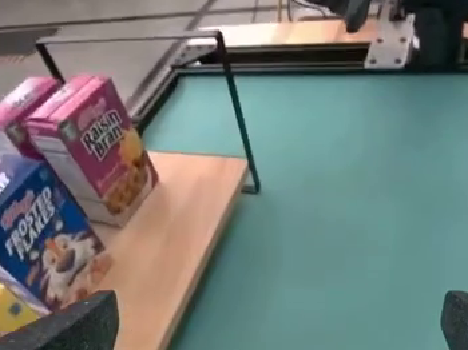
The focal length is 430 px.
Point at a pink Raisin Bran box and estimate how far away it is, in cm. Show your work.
Pixel: (86, 138)
Edge pixels: (58, 92), (141, 204)
Size in the image = √((141 - 58)² + (204 - 92)²) = 139 px
Physical size ≈ 12.5 cm
Depth = focal length × physical size / size in the image = 430 × 12.5 / 139 = 38.7 cm
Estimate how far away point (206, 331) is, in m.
0.377
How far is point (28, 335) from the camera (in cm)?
7.8
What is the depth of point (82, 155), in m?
0.355
